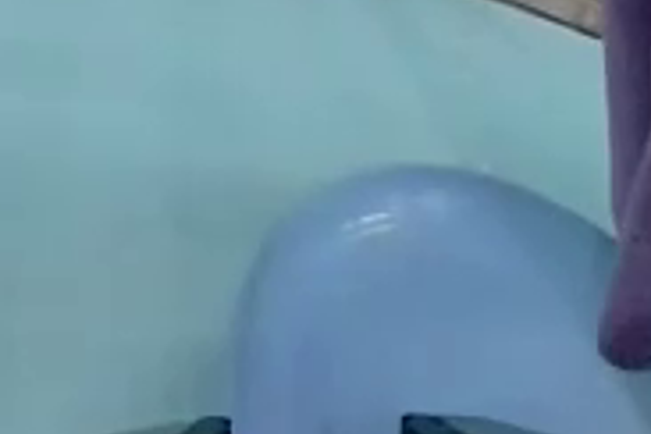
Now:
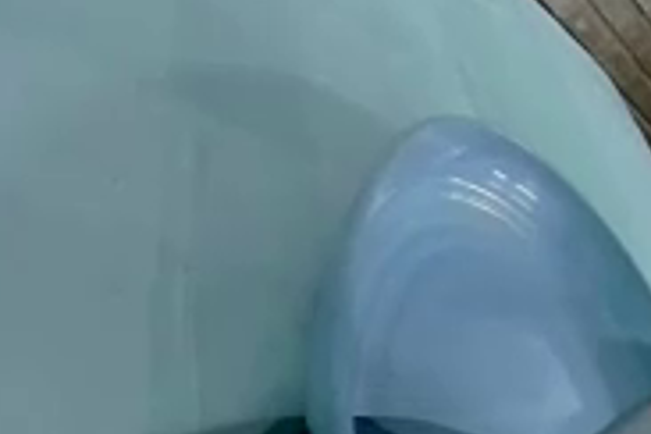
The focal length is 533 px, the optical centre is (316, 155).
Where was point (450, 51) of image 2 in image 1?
[429, 110]
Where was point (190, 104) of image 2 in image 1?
[190, 237]
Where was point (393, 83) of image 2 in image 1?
[368, 162]
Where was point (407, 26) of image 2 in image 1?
[380, 105]
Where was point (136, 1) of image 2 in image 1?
[140, 176]
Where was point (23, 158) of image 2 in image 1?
[82, 303]
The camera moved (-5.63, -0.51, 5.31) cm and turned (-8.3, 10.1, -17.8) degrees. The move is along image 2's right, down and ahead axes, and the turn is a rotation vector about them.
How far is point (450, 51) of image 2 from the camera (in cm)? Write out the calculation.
Same point in image 1: (429, 110)
Lens distortion: small
Corrected for the turn = (429, 110) rotated by (8.3, -10.1, 17.8) degrees = (356, 56)
Parallax in x = 356 - 450 = -94 px
Pixels from centre = 356 - 316 = 40 px
Depth = (focal length · move right - pixels from centre · move ahead) / parallax = (533 · (-5.63) - 40 · 5.31) / (-94) = (-3000.79 - 212.4) / (-94) = -3213.19 / (-94) = 34.2 cm
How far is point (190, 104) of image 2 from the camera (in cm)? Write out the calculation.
Same point in image 1: (190, 237)
Lens distortion: small
Corrected for the turn = (190, 237) rotated by (8.3, -10.1, 17.8) degrees = (79, 103)
Parallax in x = 79 - 190 = -111 px
Pixels from centre = 79 - 316 = -237 px
Depth = (focal length · move right - pixels from centre · move ahead) / parallax = (533 · (-5.63) - (-237) · 5.31) / (-111) = (-3000.79 - (-1258.47)) / (-111) = -1742.32 / (-111) = 15.7 cm
